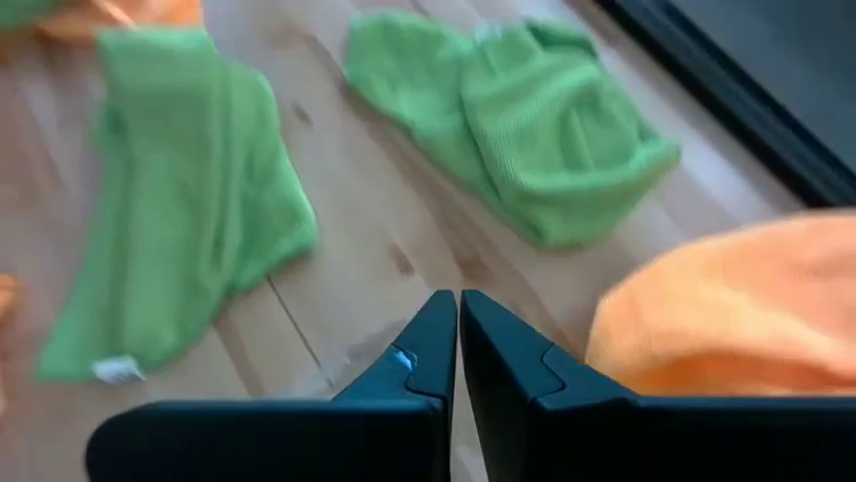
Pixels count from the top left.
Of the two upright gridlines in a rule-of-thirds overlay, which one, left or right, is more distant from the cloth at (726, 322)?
Left.
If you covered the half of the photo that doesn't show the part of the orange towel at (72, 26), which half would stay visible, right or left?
Left.
